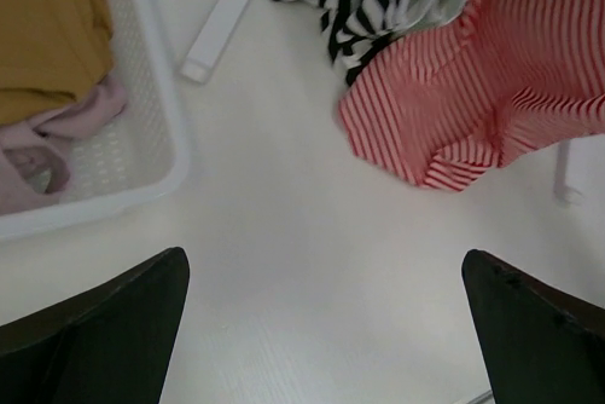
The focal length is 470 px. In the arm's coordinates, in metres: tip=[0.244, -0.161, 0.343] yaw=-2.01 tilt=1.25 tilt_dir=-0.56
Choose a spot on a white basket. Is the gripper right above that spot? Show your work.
White basket: at (135, 160)
Going straight down, the gripper lands at: (213, 339)
Gap right in the picture ≈ -0.092 m
Gap up in the picture ≈ 0.165 m
Picture right, in the arm's axes = (cos(yaw), sin(yaw)) = (cos(-2.01), sin(-2.01)) = (-0.425, -0.905)
Picture up, in the arm's axes = (-sin(yaw), cos(yaw)) = (0.905, -0.425)
Move = gap right × picture right + gap up × picture up = -0.092 × (-0.425, -0.905) + 0.165 × (0.905, -0.425) = (0.188, 0.013) m
Goal = tip + move = (0.244, -0.161) + (0.188, 0.013) = (0.432, -0.148) m
Distance to move = √(0.188² + 0.013²) = 0.188 m
Lined up (within 0.02 m)? 0.188 ≥ 0.02, so no
